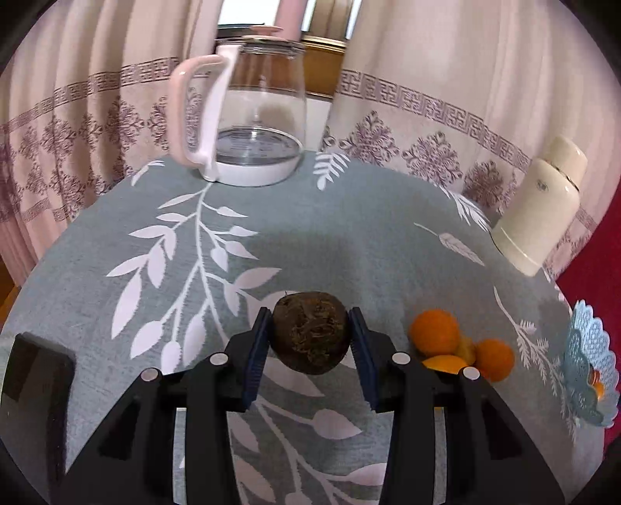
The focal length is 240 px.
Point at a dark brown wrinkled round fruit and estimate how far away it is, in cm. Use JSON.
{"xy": [309, 340], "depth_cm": 10.0}
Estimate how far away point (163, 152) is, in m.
0.407
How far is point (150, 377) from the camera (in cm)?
6.1
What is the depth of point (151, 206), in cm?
20.8
